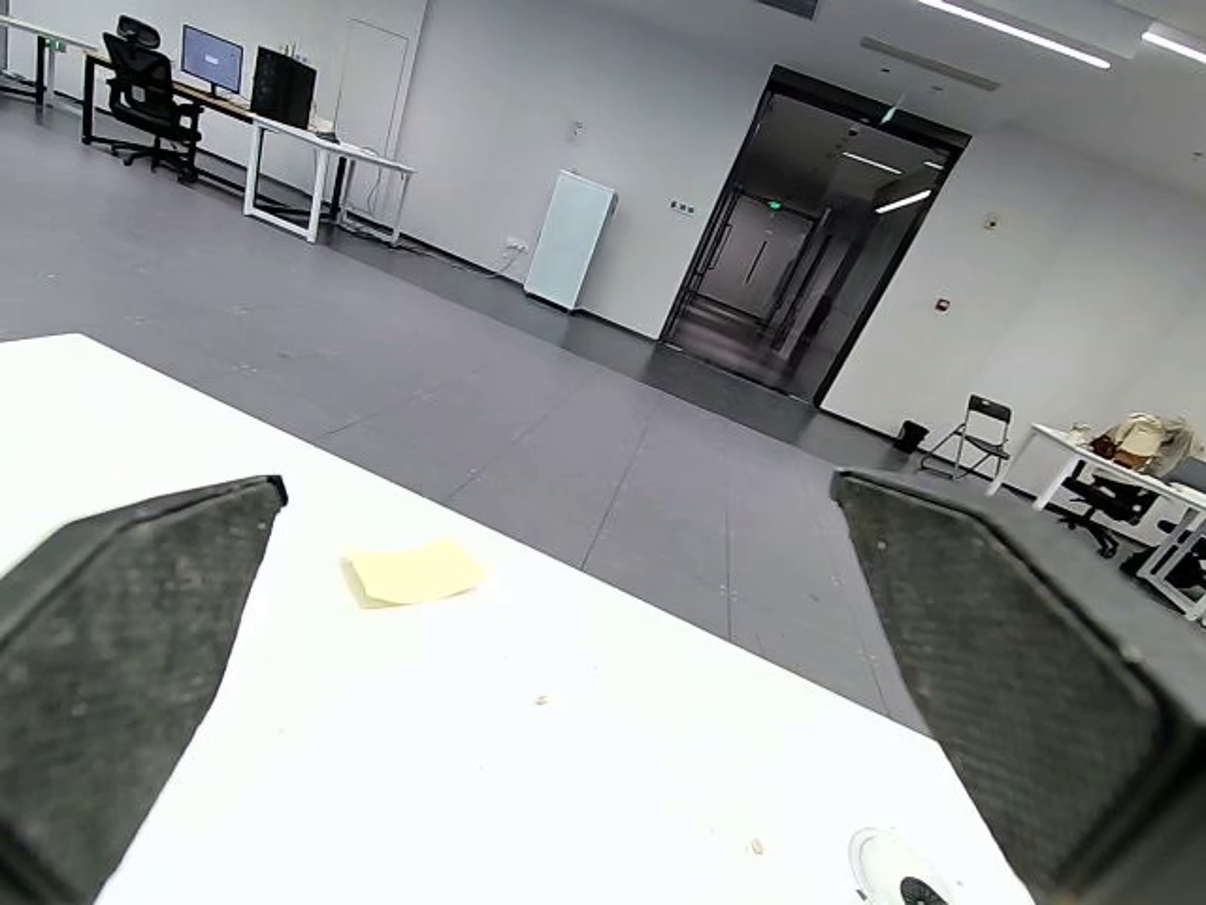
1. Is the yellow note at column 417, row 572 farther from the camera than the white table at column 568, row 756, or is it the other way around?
the yellow note
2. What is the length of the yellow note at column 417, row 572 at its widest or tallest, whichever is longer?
3.5 in
